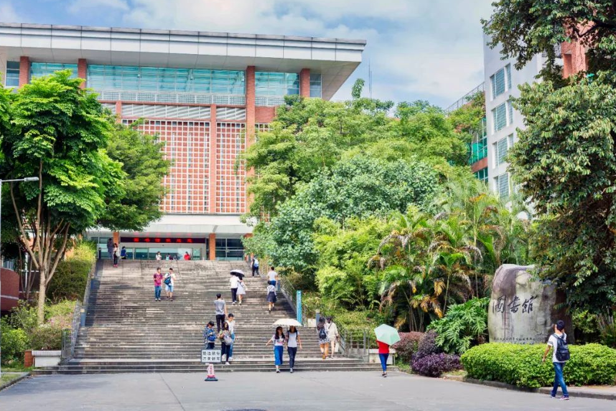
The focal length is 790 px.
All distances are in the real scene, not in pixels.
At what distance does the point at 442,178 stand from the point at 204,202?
2185 cm

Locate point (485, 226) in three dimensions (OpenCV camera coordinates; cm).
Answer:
(607, 72, 2705)

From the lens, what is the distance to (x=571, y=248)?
19453 mm

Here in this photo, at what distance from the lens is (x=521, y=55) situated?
73.8ft

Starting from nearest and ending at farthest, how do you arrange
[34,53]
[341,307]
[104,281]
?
[341,307]
[104,281]
[34,53]

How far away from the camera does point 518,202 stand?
89.6 feet

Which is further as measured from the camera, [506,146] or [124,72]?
[124,72]

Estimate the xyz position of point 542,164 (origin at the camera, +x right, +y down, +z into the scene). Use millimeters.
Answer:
(5608, -991, 18859)

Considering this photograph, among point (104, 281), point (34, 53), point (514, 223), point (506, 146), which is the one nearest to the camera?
point (514, 223)

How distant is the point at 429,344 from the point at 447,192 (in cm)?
1162

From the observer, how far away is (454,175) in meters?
40.8

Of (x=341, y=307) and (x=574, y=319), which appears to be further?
(x=341, y=307)

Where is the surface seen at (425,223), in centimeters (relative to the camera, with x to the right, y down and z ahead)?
(414, 62, 2770)

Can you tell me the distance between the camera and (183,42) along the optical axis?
5911 cm

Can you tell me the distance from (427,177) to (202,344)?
1336 cm

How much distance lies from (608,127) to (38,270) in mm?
23772

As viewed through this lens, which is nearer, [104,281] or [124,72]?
[104,281]

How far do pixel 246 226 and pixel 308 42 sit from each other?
49.2ft

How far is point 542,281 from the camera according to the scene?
21188 millimetres

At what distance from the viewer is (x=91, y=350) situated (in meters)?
28.3

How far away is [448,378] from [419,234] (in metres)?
6.42

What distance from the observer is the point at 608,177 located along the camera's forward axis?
19415 millimetres

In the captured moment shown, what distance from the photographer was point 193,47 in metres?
59.4
